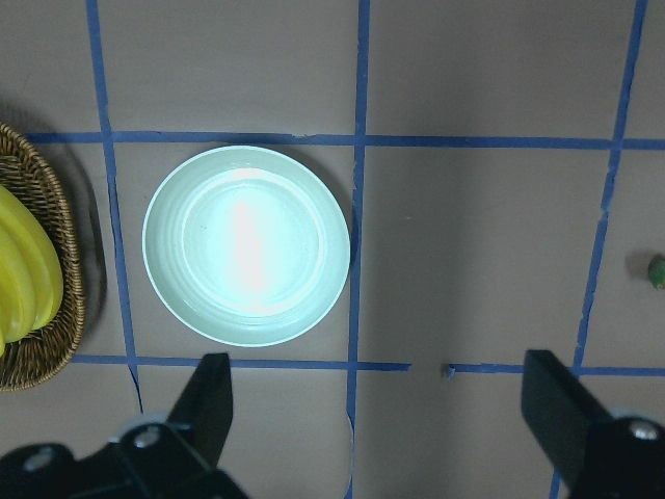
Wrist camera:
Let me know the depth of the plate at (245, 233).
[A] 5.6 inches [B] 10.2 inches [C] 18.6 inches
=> C
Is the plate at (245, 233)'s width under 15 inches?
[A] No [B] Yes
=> B
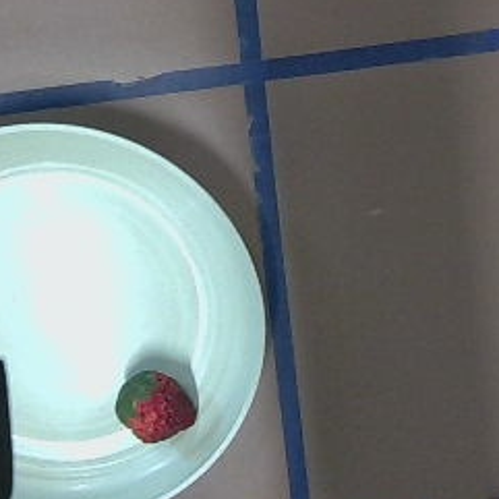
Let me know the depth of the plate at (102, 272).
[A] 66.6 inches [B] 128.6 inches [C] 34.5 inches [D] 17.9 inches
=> D
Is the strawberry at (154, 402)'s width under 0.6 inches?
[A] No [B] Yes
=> A
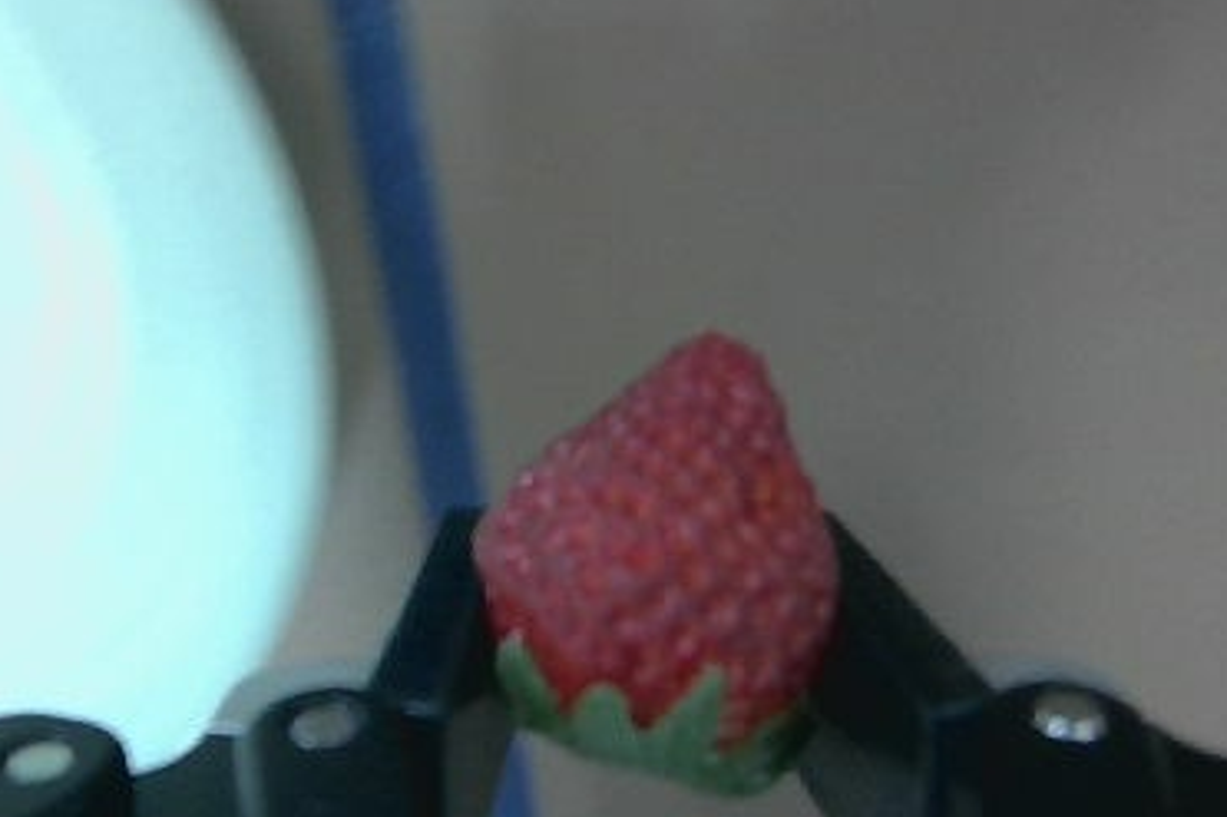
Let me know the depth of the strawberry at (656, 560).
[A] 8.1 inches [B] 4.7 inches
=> B
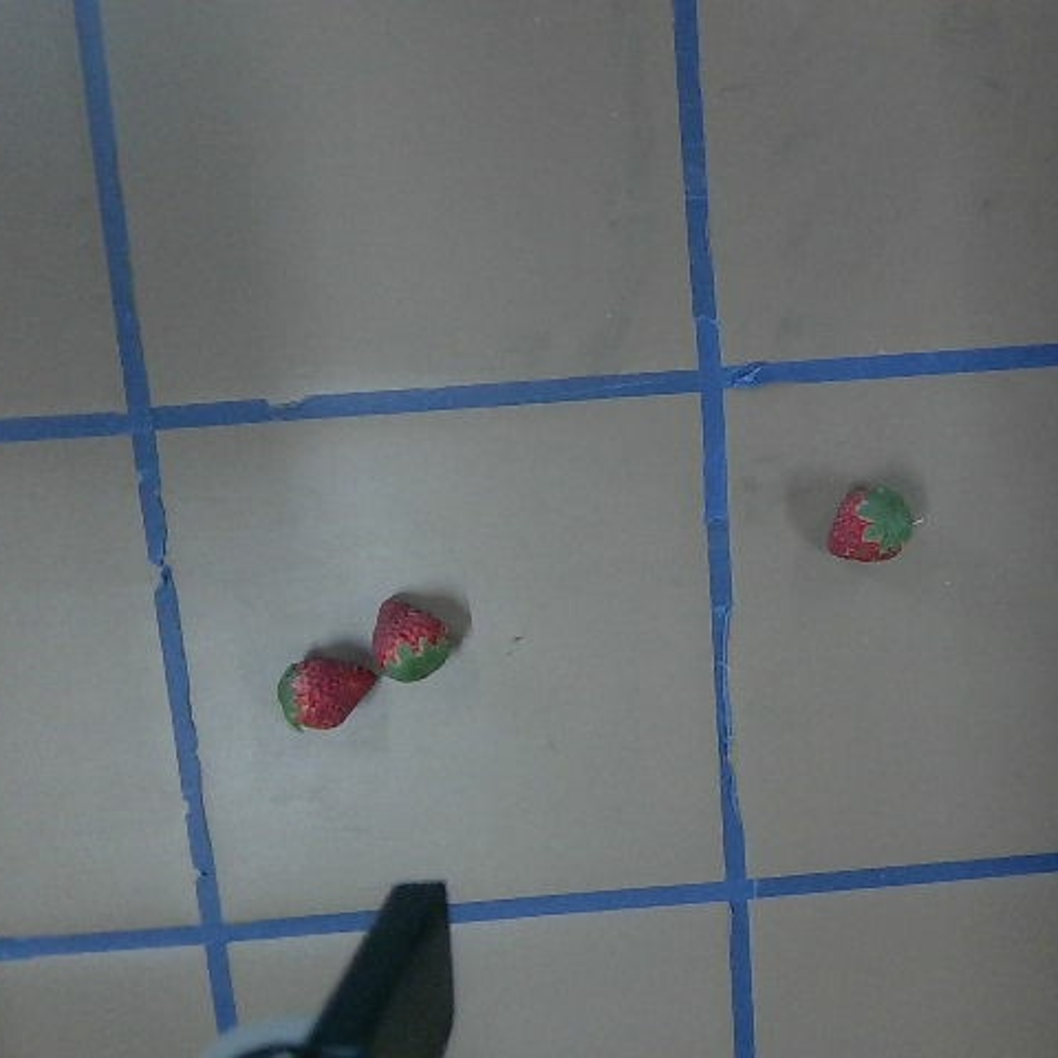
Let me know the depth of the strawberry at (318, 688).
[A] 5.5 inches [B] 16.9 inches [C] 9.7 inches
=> B
